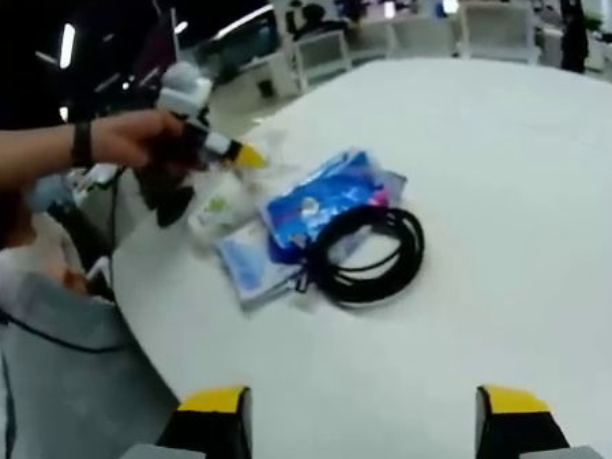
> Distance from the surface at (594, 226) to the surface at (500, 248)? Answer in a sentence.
It's about 0.120 m.
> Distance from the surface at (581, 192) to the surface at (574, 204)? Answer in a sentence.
It's about 0.031 m.
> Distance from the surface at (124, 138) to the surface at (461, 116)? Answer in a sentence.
It's about 0.515 m.
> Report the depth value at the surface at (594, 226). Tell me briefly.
0.178 m, roughly.
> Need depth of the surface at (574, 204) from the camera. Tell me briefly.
Looks like 0.207 m.
